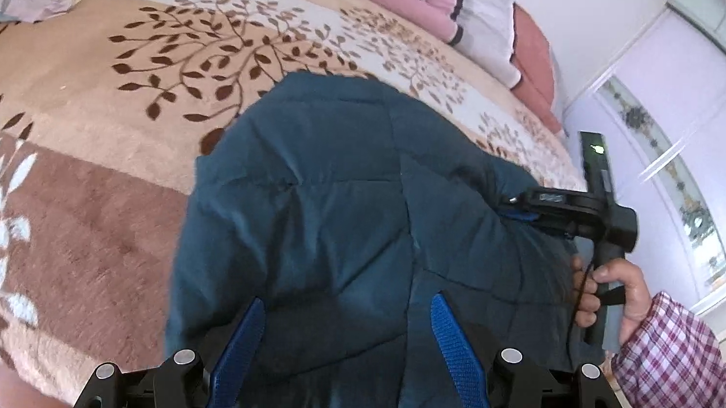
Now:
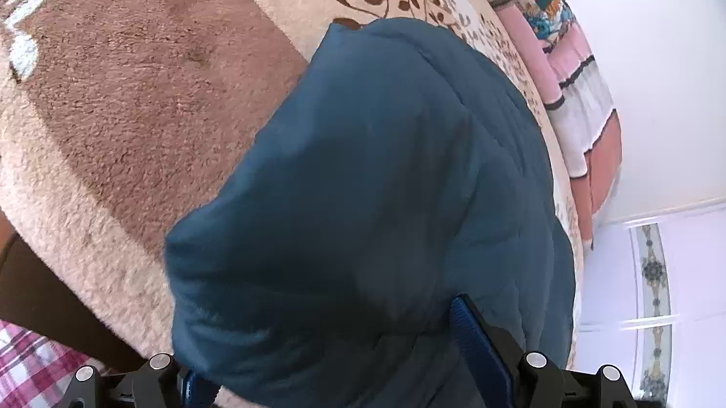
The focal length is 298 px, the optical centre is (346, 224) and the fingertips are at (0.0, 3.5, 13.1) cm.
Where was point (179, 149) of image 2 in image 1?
[155, 315]
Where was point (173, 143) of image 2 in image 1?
[149, 314]
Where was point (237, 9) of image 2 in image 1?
[130, 194]
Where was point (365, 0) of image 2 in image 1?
[218, 99]
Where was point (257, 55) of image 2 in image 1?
[162, 222]
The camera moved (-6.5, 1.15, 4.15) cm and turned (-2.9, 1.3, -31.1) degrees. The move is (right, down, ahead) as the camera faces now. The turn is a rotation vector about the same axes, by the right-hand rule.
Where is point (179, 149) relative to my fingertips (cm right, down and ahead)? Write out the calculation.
In image 1: (155, 315)
Lens distortion: too large to triangulate
Depth ≈ 11.4 cm
Right of the camera ≈ -7.4 cm
Down from the camera ≈ -3.3 cm
From the fingertips = (right, down, depth) - fingertips = (-7.4, -3.3, 11.4) - (0.0, 3.5, 13.1) = (-7.4, -6.8, -1.7) cm
If I closed now, would that point be between the fingertips? no
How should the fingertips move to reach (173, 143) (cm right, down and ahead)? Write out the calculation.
In image 1: (149, 314)
Lens distortion: too large to triangulate
Depth ≈ 11.2 cm
Right of the camera ≈ -7.6 cm
Down from the camera ≈ -3.6 cm
From the fingertips = (right, down, depth) - fingertips = (-7.6, -3.6, 11.2) - (0.0, 3.5, 13.1) = (-7.6, -7.1, -1.9) cm
If I closed now, would that point be between the fingertips? no
